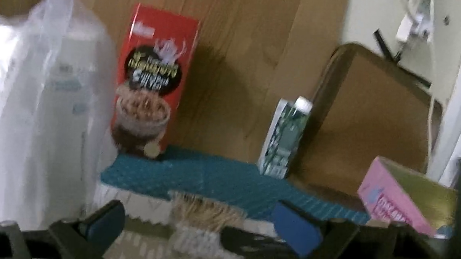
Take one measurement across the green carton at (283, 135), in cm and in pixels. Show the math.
Real span ≈ 5.2 cm
Opposite edges: (268, 130), (299, 141)
Span in pixels = √((299 − 268)² + (141 − 130)²) = 33 px
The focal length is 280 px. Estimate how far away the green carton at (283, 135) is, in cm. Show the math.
Depth = focal length × real span ÷ span in pixels = 280 × 5.2 ÷ 33 = 44.1 cm
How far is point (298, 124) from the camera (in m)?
0.415
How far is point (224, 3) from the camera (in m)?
0.401
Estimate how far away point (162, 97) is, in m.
0.336
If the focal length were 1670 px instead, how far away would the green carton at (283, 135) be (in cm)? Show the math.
Depth = focal length × real span ÷ span in pixels = 1670 × 5.2 ÷ 33 = 263.2 cm
